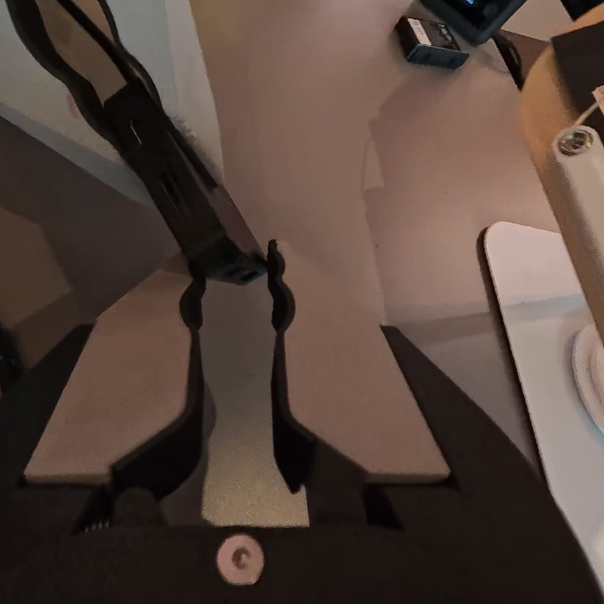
**How far from the surface at column 243, row 202 is the white plate at pixel column 547, row 375?**
0.210 m.

**how much behind the surface at column 50, row 221 is the surface at column 216, row 81**
0.071 m.

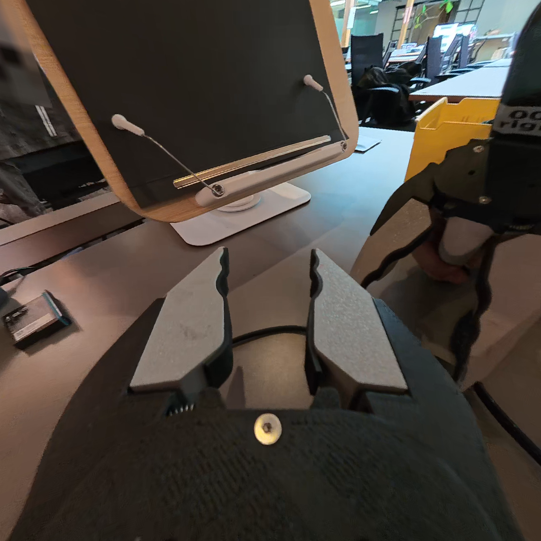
**How far from the tilted book stand at pixel column 204, row 88 is the yellow bin at pixel column 439, row 137?**
0.321 m.

